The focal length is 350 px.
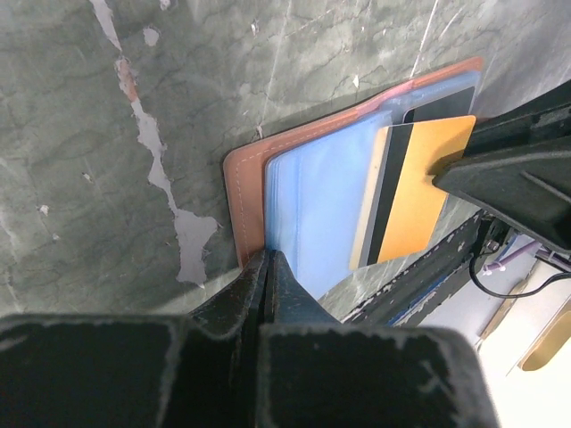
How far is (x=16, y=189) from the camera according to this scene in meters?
0.084

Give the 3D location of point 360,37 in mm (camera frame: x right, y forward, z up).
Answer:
(28, 129, 66)

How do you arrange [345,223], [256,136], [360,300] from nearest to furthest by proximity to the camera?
[256,136] → [345,223] → [360,300]

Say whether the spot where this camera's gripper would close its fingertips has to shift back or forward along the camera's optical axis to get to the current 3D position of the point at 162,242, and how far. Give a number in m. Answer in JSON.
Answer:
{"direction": "back", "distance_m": 0.031}

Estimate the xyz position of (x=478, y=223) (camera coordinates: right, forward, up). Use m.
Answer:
(0.186, 0.332, -0.007)

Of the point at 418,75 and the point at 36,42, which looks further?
the point at 418,75

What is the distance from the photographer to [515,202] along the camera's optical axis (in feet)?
0.543

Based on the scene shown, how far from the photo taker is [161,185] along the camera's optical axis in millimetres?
108

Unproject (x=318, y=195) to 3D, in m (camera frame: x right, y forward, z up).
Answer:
(0.014, 0.145, 0.009)

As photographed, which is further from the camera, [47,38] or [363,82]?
[363,82]

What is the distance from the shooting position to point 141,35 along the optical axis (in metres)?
0.085

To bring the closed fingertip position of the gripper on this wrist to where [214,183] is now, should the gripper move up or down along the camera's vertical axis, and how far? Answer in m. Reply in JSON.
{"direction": "up", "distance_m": 0.030}

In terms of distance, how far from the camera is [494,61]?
0.201 meters

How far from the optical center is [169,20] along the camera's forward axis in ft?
0.287

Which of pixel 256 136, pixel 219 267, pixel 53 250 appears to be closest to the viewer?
pixel 53 250

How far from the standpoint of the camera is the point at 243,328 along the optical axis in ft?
0.234

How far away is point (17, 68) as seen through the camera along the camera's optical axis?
74 millimetres

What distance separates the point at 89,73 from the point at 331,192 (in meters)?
0.097

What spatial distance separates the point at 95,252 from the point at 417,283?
0.270 metres

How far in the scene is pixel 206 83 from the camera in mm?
101

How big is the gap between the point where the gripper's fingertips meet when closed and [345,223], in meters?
0.037

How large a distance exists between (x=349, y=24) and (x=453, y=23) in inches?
2.74

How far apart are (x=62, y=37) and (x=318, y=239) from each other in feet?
0.387

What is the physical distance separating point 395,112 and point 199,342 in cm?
14.1

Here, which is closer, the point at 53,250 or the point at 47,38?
the point at 47,38

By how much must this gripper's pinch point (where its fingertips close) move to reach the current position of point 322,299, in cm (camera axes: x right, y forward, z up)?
(2.2, 6.1, -3.1)

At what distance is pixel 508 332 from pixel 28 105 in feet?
3.134
